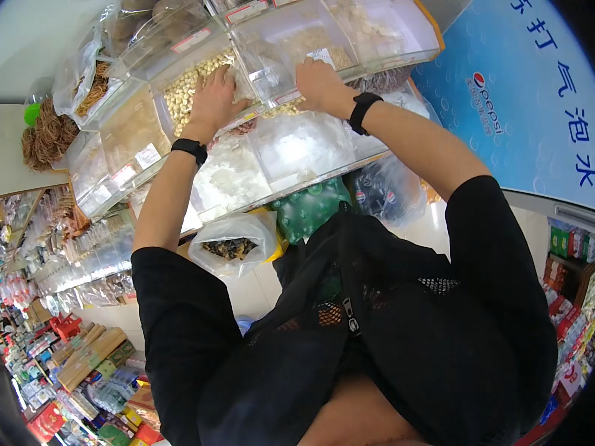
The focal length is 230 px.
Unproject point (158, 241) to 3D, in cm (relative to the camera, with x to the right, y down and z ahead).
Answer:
(-18.4, 2.6, 26.4)

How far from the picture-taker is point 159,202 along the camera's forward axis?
0.278 m

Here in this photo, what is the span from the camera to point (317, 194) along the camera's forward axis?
0.882 metres

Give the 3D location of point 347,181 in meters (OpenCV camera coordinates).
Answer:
(0.215, -0.177, 0.950)

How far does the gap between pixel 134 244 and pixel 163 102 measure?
0.384 meters

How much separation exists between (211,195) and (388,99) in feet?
2.234

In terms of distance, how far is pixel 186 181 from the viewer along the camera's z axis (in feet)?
1.046

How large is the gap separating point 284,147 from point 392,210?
17.92 inches

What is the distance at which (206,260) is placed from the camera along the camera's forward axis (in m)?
0.827

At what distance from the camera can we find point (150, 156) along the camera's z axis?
46.0cm

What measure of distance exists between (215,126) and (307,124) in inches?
15.61

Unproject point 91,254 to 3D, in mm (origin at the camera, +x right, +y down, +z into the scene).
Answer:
(-1129, 184, 872)

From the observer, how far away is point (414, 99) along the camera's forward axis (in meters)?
0.575

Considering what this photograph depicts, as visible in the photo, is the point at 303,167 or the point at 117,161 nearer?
the point at 117,161

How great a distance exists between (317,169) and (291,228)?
0.273m

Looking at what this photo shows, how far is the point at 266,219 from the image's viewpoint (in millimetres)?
886

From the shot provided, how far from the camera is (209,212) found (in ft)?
2.553

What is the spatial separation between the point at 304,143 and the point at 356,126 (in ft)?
1.422

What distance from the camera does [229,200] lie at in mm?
758
